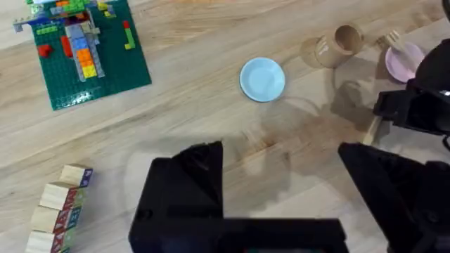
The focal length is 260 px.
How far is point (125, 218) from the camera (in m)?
0.40
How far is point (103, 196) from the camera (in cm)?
40.4
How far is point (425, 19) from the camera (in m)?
0.50
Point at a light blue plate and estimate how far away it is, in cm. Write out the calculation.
Position in the image: (263, 79)
Opposite edges: (240, 79), (285, 79)
Span in pixels = 285 - 240 = 45 px
Real span ≈ 7.9 cm
Distance from the camera = focal length × real span / span in pixels = 260 × 7.9 / 45 = 45.6 cm
